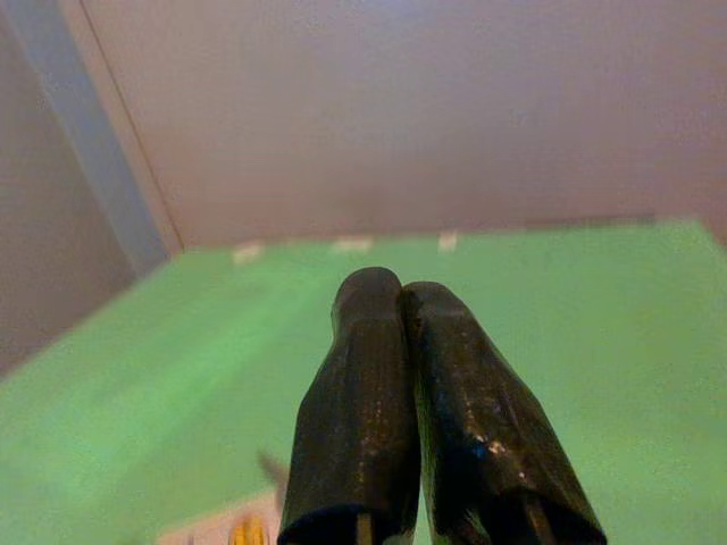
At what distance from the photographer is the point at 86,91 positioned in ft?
2.592

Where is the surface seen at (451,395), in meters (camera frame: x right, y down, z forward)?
(0.012, 0.017, 0.061)

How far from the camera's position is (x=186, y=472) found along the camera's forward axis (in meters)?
0.277

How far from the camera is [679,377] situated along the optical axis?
0.915 ft

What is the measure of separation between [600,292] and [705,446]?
0.161m

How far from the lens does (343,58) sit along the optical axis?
650 millimetres

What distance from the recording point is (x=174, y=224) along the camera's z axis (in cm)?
87.3

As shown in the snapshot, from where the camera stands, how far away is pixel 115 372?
15.47 inches

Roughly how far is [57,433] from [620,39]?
0.701m

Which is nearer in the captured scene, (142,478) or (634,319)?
(142,478)

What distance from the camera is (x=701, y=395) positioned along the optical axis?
0.865ft

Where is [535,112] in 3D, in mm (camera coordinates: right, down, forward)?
(234, -205, 612)

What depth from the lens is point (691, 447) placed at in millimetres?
235

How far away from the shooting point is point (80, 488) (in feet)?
0.919

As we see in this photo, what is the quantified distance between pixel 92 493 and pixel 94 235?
68.2cm

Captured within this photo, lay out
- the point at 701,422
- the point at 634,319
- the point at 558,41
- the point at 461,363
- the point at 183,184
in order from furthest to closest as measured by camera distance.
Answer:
the point at 183,184 > the point at 558,41 > the point at 634,319 > the point at 701,422 > the point at 461,363

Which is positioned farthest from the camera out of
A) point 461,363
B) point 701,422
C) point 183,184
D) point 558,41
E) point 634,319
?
point 183,184

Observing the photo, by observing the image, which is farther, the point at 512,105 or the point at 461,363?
the point at 512,105

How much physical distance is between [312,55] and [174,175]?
34.5 cm

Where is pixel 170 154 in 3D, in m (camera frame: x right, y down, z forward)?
(-0.337, -0.196, 0.811)

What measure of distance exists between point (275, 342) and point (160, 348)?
0.376 ft

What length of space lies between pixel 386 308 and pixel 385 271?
0.017m
